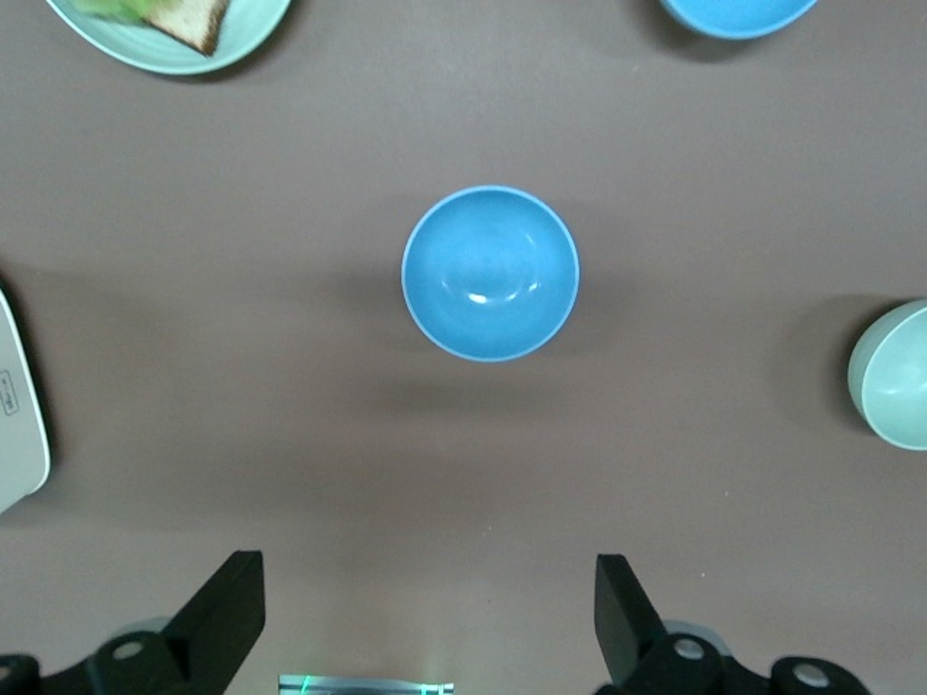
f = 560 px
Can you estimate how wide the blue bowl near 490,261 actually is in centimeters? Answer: 13.6 centimetres.
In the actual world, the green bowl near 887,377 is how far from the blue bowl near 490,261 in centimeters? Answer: 36.9 centimetres.
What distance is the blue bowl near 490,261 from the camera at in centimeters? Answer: 45.9 centimetres.
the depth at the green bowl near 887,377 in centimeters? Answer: 49.4 centimetres.
